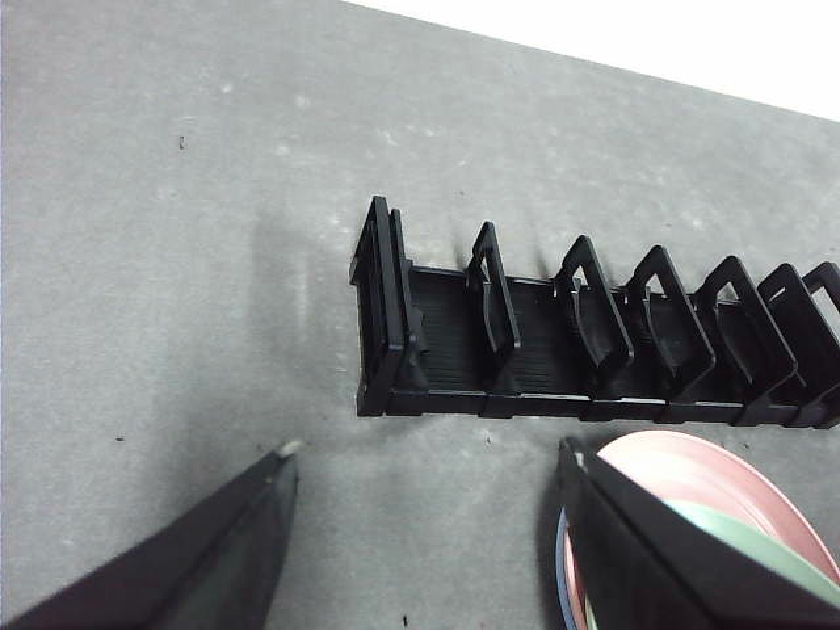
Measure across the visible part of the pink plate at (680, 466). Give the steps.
Real span ≈ 14.1 cm
Edge pixels: (618, 438), (815, 532)
Apparent span = √((815 - 618)² + (532 - 438)²) = 218 px
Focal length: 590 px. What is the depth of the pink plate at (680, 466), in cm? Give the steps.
Distance from the camera = focal length · real span / apparent span = 590 · 14.1 / 218 = 38.2 cm
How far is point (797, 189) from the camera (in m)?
0.735
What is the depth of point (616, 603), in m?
0.093
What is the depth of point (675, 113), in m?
0.754
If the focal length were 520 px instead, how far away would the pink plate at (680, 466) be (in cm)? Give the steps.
Distance from the camera = focal length · real span / apparent span = 520 · 14.1 / 218 = 33.6 cm
